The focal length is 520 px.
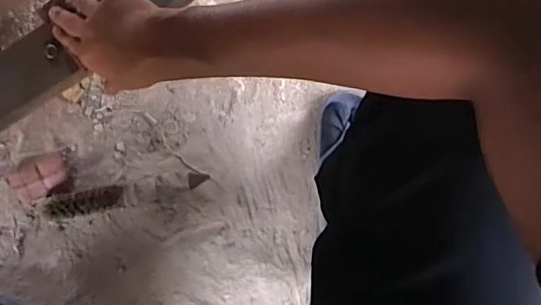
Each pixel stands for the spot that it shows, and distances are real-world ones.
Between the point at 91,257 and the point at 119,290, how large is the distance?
0.06 meters

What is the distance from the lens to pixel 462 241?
0.36m

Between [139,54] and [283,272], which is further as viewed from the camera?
[283,272]

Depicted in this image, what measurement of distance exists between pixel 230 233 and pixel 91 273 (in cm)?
20.2

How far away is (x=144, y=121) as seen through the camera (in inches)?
28.72

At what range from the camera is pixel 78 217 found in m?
0.70

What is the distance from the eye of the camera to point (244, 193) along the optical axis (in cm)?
75.0

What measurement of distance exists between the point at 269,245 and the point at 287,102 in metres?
0.21

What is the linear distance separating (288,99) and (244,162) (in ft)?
0.38

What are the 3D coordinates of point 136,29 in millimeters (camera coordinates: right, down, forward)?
(-101, -92, 371)

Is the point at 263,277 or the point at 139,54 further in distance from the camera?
the point at 263,277

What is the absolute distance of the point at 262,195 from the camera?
2.499 ft

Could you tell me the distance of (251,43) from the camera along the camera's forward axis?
33.1cm

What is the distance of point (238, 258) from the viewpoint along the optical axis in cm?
74.6

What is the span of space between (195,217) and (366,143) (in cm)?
39.3

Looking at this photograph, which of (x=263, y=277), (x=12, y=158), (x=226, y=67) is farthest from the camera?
(x=263, y=277)

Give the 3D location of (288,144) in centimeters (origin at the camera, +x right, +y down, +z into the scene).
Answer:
(2.3, -1.3, 78.0)

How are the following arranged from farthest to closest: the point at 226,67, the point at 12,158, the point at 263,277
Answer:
the point at 263,277
the point at 12,158
the point at 226,67

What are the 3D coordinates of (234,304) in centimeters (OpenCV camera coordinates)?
(-5.4, 20.8, 73.8)

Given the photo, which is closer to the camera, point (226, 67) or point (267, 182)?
point (226, 67)

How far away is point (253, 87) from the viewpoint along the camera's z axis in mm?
767

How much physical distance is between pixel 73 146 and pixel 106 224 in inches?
4.67

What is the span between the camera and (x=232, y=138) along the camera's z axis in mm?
759
